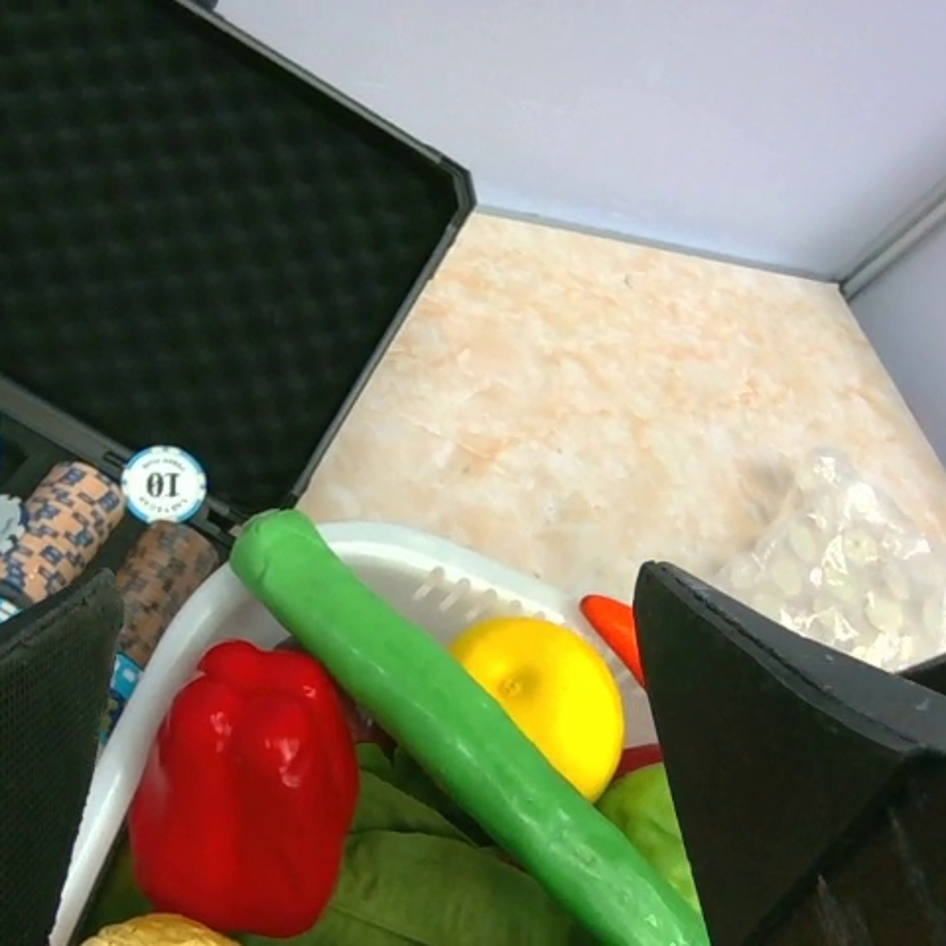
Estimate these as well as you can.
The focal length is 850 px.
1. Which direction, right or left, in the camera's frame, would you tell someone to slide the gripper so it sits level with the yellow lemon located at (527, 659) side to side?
right
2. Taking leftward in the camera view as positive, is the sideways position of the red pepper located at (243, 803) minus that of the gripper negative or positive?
positive
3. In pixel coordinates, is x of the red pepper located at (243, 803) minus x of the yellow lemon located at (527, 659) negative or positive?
negative
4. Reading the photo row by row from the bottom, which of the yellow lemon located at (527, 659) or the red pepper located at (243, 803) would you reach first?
the red pepper
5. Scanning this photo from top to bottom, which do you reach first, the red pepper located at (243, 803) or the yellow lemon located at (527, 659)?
the yellow lemon
